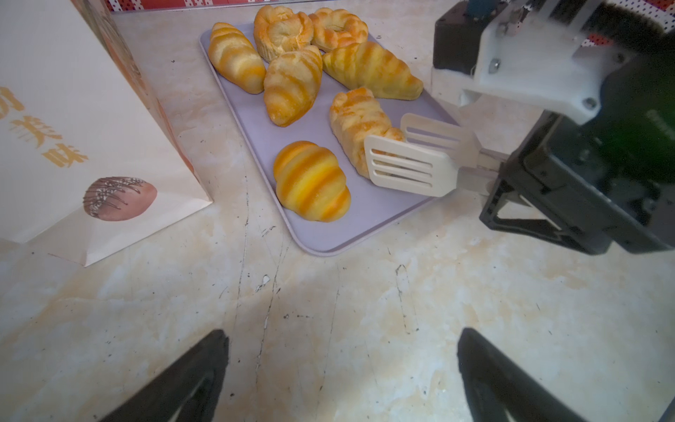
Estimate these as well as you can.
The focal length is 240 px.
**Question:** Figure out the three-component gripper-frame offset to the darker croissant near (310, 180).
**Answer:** Left 0.027 metres, up 0.012 metres, forward 0.142 metres.

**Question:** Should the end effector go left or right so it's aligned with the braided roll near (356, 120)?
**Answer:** Right.

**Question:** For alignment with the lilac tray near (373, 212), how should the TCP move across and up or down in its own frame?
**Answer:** Right 0.036 metres, down 0.031 metres.

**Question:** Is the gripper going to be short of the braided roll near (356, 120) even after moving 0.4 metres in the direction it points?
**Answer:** No.

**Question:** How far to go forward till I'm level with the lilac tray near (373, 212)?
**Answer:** 0.166 metres.

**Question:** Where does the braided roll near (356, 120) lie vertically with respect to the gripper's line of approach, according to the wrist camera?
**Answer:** Up 0.051 metres.

